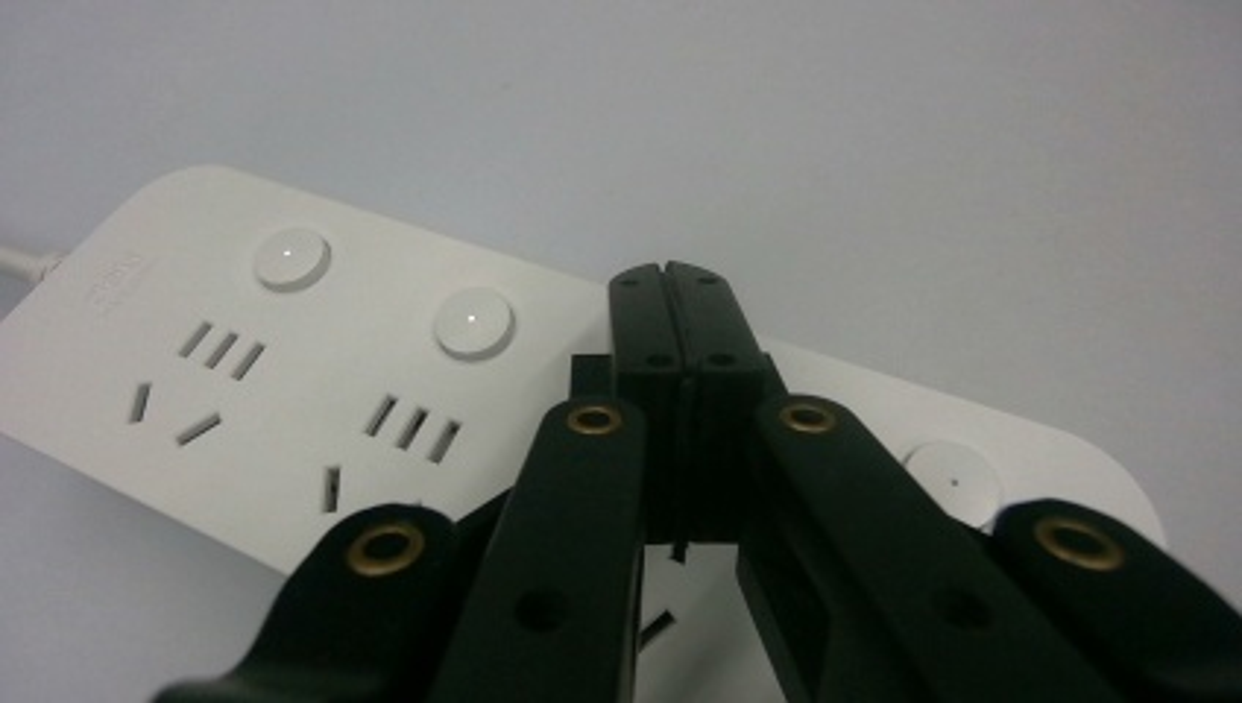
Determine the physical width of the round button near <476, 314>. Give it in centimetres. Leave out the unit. 1.5
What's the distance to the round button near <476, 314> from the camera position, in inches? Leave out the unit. 4.7
